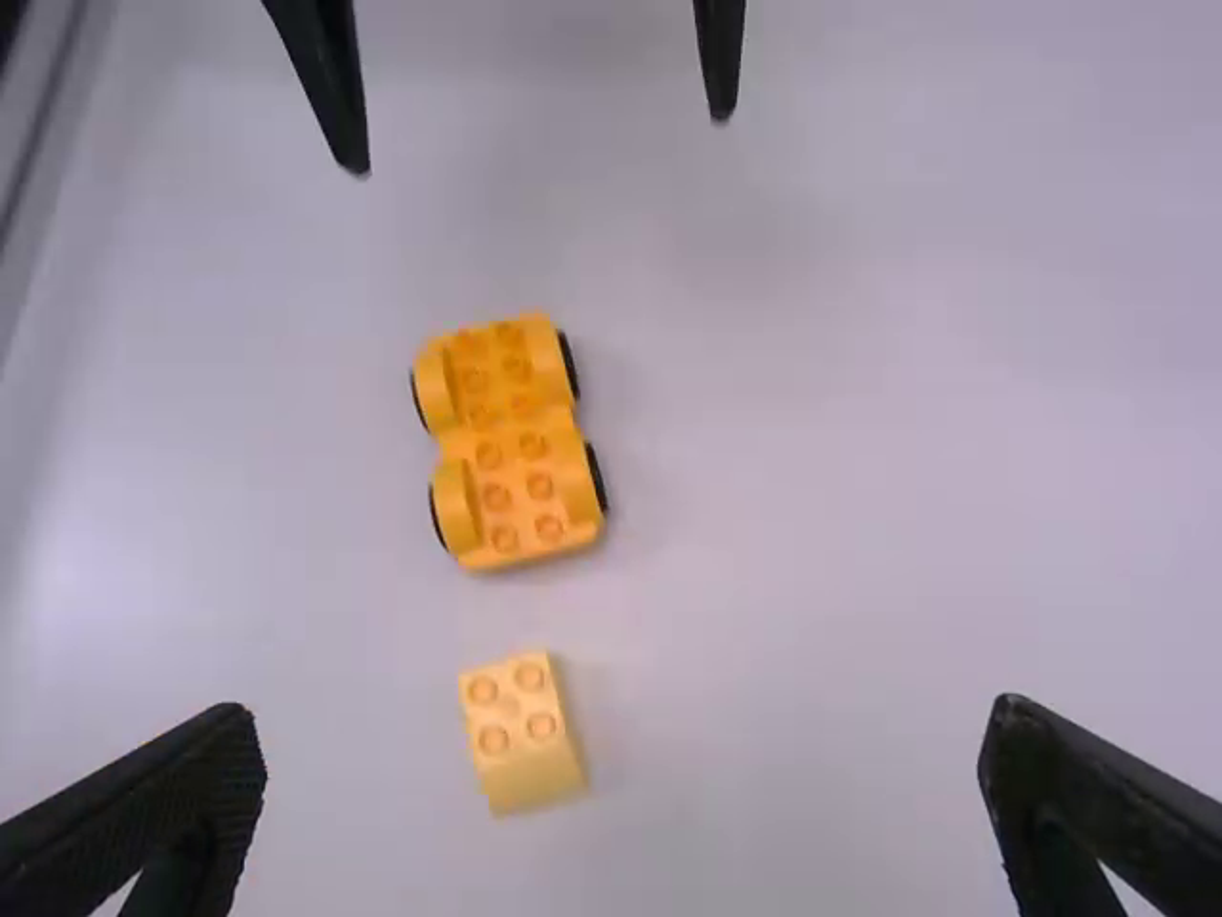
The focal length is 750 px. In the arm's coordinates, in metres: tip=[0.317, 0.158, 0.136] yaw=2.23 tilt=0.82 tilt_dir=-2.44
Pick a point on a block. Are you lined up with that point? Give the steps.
Block: at (520, 734)
Spot straight below the gripper: (645, 748)
Error right in the image ~ -0.040 m
Error up in the image ~ 0.004 m
Image right, in the arm's axes = (cos(yaw), sin(yaw)) = (cos(2.23), sin(2.23)) = (-0.612, 0.790)
Image up, in the arm's axes = (-sin(yaw), cos(yaw)) = (-0.790, -0.612)
Move = error right * image right + error up * image up = -0.040 * (-0.612, 0.790) + 0.004 * (-0.790, -0.612) = (0.021, -0.034) m
Target = tip + move = (0.317, 0.158) + (0.021, -0.034) = (0.338, 0.124) m
Distance to move = sqrt(0.021**2 + (-0.034)**2) = 0.040 m
Lined up (within 0.02 m)? 0.040 >= 0.02, so no
